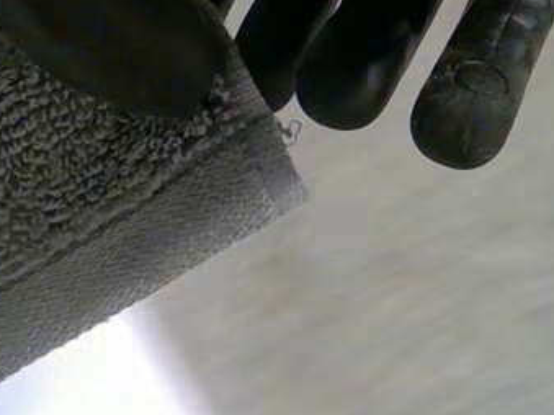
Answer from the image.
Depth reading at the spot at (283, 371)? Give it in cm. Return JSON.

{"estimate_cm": 63}

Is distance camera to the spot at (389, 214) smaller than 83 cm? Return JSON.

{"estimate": true}

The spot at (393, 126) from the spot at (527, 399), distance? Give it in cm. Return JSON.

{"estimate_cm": 27}

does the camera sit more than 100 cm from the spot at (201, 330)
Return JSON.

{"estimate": false}

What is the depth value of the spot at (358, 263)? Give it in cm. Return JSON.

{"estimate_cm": 60}

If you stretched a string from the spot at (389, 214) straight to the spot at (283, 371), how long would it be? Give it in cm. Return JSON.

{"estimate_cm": 19}

